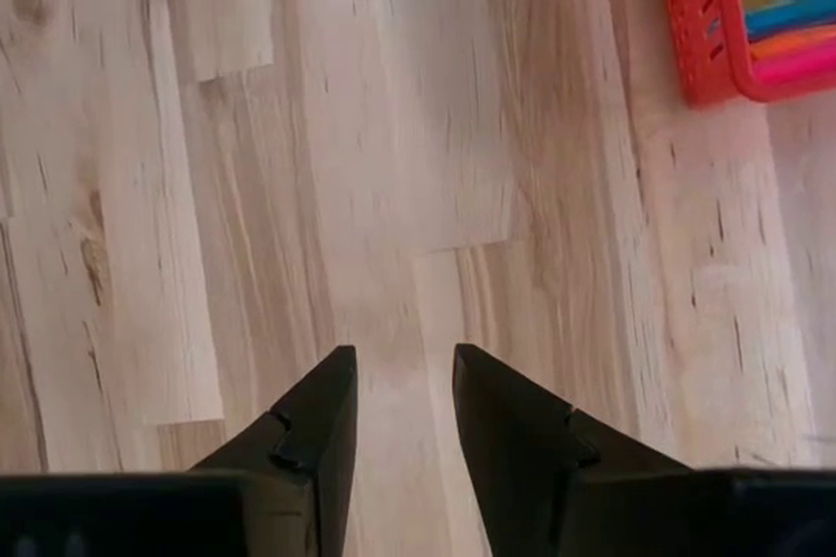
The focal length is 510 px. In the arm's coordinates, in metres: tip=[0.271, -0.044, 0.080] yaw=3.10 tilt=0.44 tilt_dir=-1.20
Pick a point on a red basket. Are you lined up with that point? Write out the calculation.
Red basket: at (702, 51)
Going straight down, the gripper lands at: (433, 336)
Error right in the picture ≈ 0.088 m
Error up in the picture ≈ 0.097 m
Picture right, in the arm's axes = (cos(yaw), sin(yaw)) = (cos(3.10), sin(3.10)) = (-0.999, 0.042)
Picture up, in the arm's axes = (-sin(yaw), cos(yaw)) = (-0.042, -0.999)
Move = error right × picture right + error up × picture up = 0.088 × (-0.999, 0.042) + 0.097 × (-0.042, -0.999) = (-0.092, -0.093) m
Target = tip + move = (0.271, -0.044) + (-0.092, -0.093) = (0.179, -0.137) m
Length of the move = √((-0.092)² + (-0.093)²) = 0.131 m
Lined up (within 0.02 m)? 0.131 ≥ 0.02, so no
